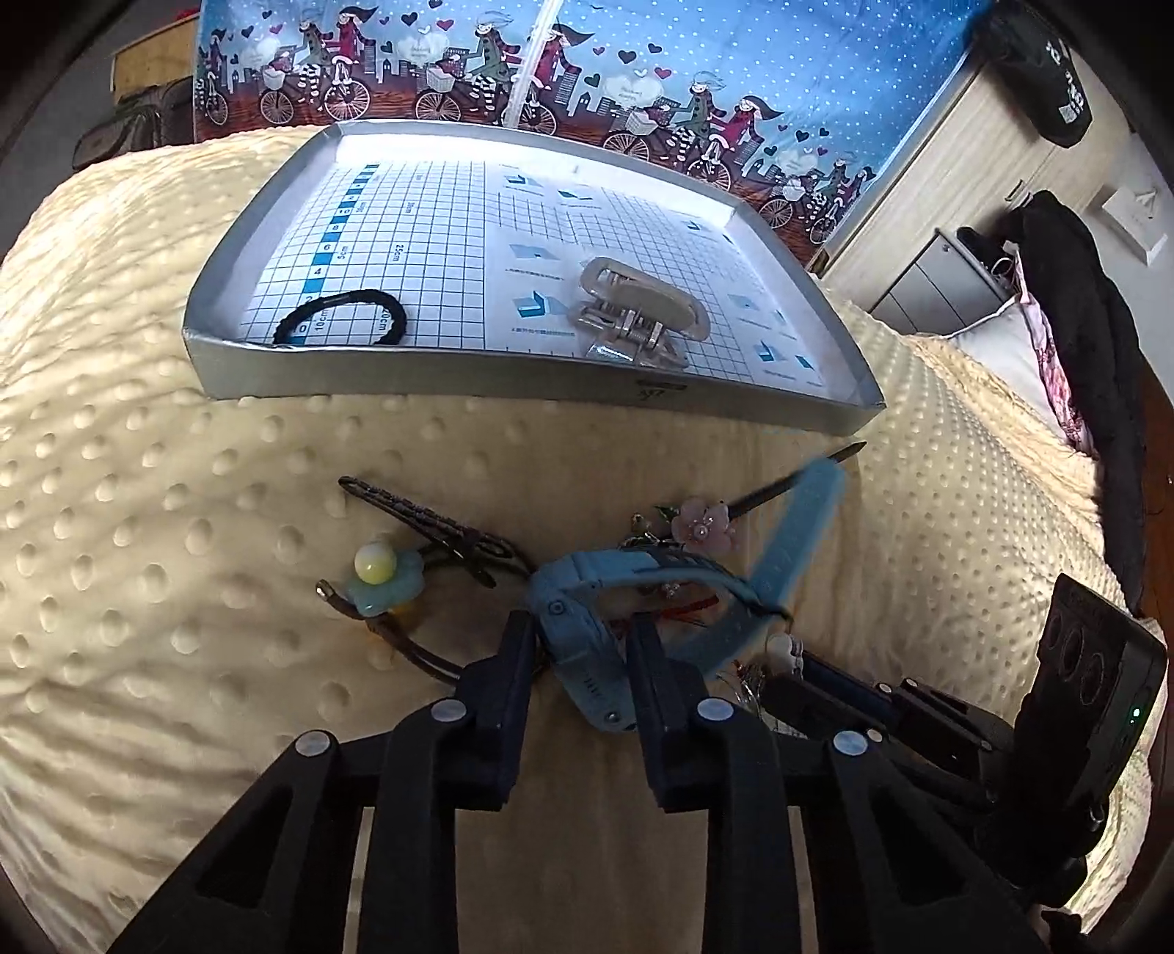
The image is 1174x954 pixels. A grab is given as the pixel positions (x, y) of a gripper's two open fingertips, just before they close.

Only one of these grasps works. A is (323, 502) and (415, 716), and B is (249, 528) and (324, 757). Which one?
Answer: A

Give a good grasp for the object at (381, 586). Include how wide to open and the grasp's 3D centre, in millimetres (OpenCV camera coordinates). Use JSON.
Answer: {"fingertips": [[315, 501], [464, 691]], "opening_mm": 71, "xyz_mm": [-55, 23, 116]}

